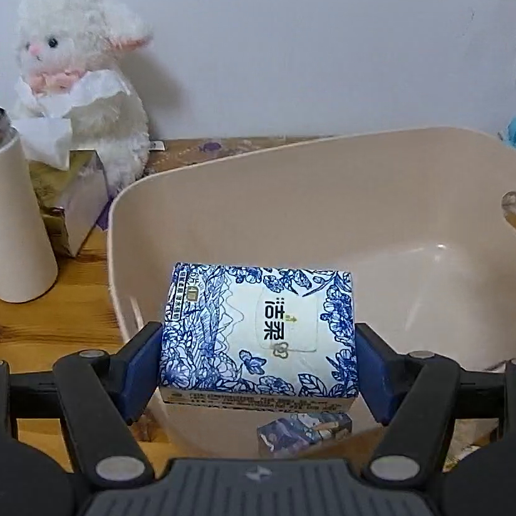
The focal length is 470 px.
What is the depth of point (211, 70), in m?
0.557
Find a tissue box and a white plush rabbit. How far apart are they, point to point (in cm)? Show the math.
Tissue box: at (256, 338), depth ≈ 13.8 cm
White plush rabbit: at (75, 36), depth ≈ 41.8 cm
Offset in the image plane ≈ 28.7 cm
Depth offset = 41.8 - 13.8 = 28.0 cm
Straight-line distance = √(offset in the image plane² + depth offset²) = √(28.7² + 28.0²) = 40.1 cm
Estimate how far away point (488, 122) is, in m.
0.614
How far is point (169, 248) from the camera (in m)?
0.317
